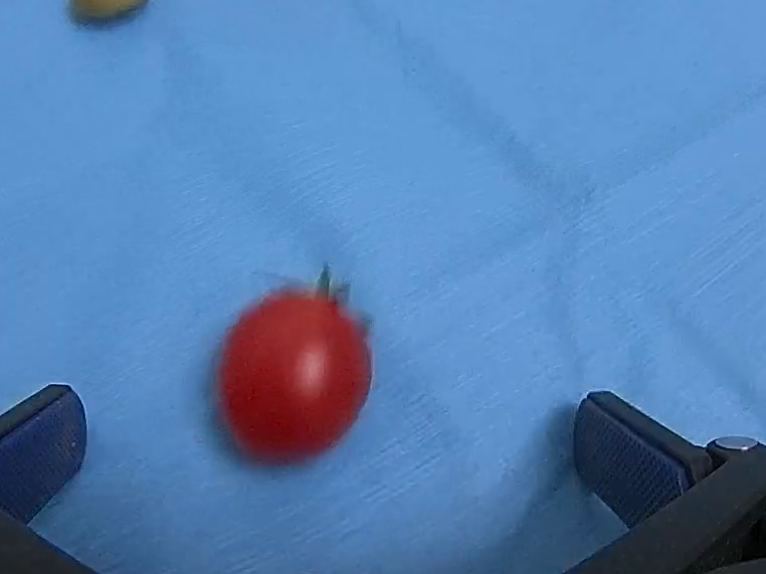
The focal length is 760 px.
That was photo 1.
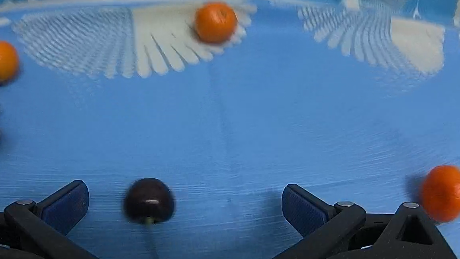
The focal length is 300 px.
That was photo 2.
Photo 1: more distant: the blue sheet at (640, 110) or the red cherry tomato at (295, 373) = The blue sheet
